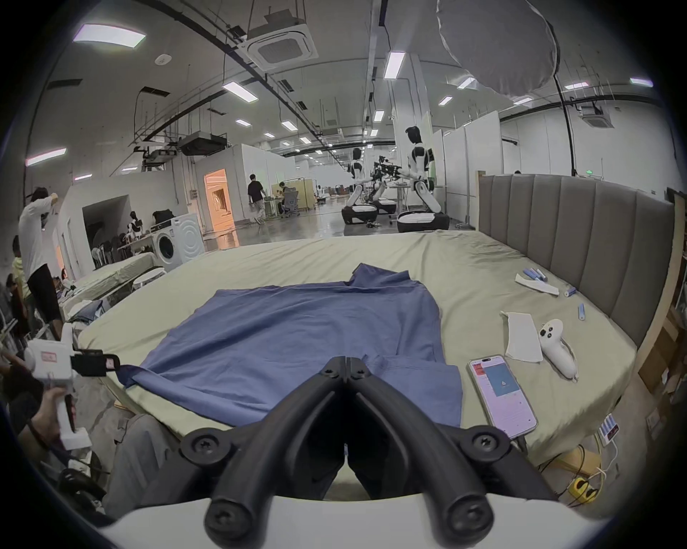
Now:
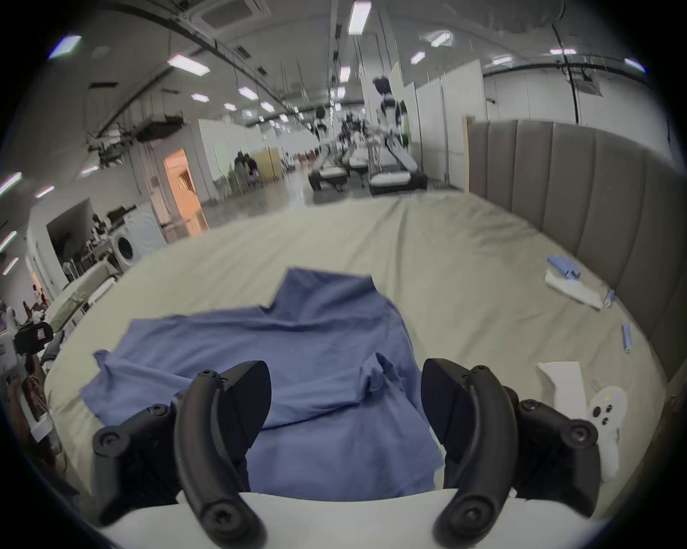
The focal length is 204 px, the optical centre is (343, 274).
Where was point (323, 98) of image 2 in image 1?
[356, 136]
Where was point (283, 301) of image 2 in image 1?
[358, 279]
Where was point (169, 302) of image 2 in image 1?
[257, 281]
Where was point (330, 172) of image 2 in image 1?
[362, 209]
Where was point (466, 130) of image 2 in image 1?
[478, 182]
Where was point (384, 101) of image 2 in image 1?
[415, 149]
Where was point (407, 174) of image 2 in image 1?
[431, 214]
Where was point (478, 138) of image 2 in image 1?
[486, 189]
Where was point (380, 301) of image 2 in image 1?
[413, 282]
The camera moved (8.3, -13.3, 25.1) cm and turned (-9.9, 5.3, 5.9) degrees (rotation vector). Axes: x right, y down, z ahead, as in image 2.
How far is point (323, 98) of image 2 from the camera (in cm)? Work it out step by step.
Same point in image 1: (356, 136)
Lens distortion: too large to triangulate
Estimated depth ≈ 537.8 cm
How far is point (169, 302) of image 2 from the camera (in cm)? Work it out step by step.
Same point in image 1: (257, 281)
Lens distortion: too large to triangulate
Estimated depth ≈ 40.5 cm
